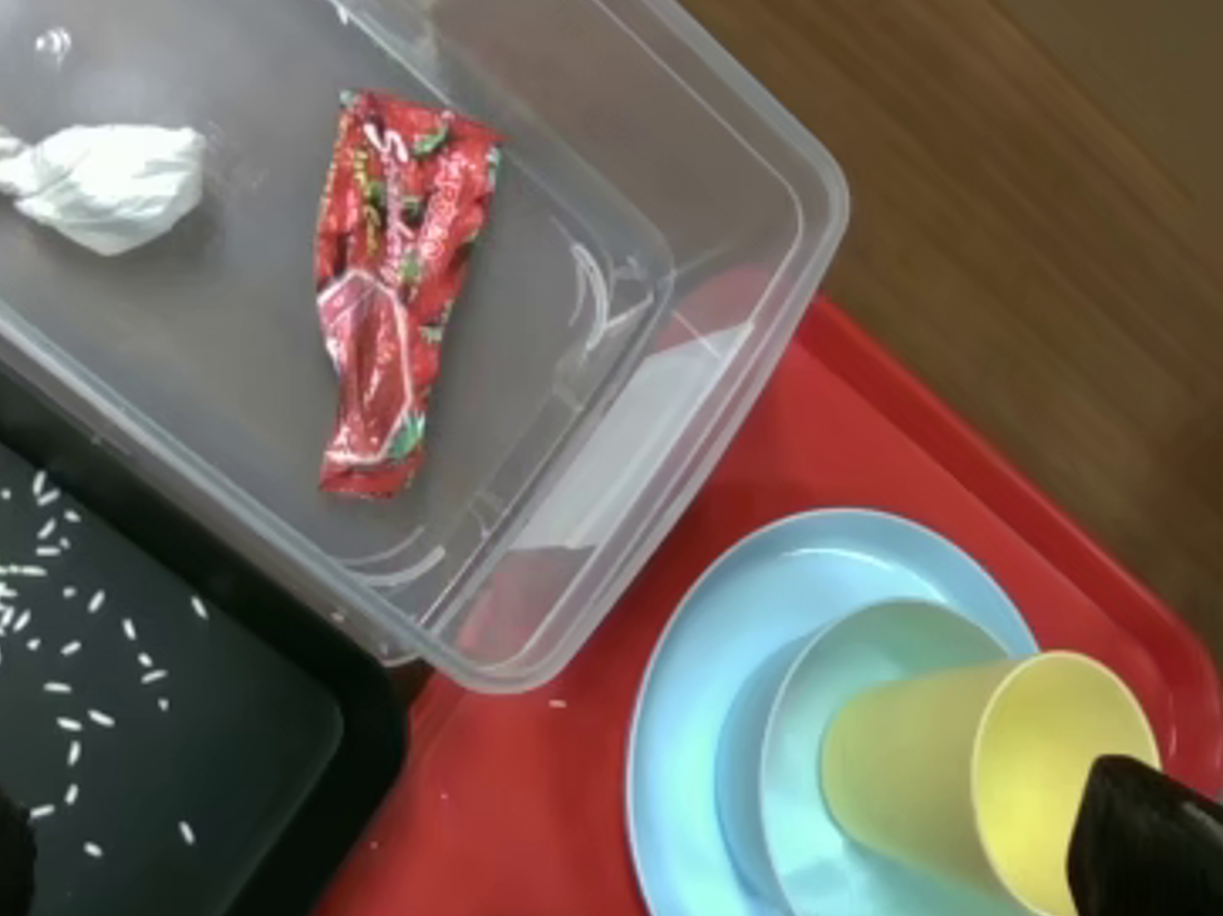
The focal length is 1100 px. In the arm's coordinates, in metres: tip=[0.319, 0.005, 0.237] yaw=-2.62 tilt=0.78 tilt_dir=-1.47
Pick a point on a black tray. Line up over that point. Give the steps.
Black tray: at (267, 756)
Going straight down, the gripper lands at: (228, 728)
Gap right in the image ≈ 0.012 m
Gap up in the image ≈ -0.007 m
Image right, in the arm's axes = (cos(yaw), sin(yaw)) = (cos(-2.62), sin(-2.62)) = (-0.867, -0.498)
Image up, in the arm's axes = (-sin(yaw), cos(yaw)) = (0.498, -0.867)
Move = gap right * image right + gap up * image up = 0.012 * (-0.867, -0.498) + (-0.007) * (0.498, -0.867) = (-0.014, 0.000) m
New position = tip + move = (0.319, 0.005) + (-0.014, 0.000) = (0.305, 0.005) m
Distance to move = sqrt((-0.014)^2 + 0.000^2) = 0.014 m
Lined up before moving (within 0.02 m)? 0.014 < 0.02, so yes
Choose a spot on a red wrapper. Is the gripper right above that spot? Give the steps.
Red wrapper: at (409, 183)
Going straight down, the gripper lands at: (228, 728)
Gap right in the image ≈ 0.042 m
Gap up in the image ≈ 0.173 m
Image right, in the arm's axes = (cos(yaw), sin(yaw)) = (cos(-2.62), sin(-2.62)) = (-0.867, -0.498)
Image up, in the arm's axes = (-sin(yaw), cos(yaw)) = (0.498, -0.867)
Move = gap right * image right + gap up * image up = 0.042 * (-0.867, -0.498) + 0.173 * (0.498, -0.867) = (0.050, -0.171) m
New position = tip + move = (0.319, 0.005) + (0.050, -0.171) = (0.369, -0.166) m
Distance to move = sqrt(0.050^2 + (-0.171)^2) = 0.178 m
Lined up (within 0.02 m)? 0.178 >= 0.02, so no
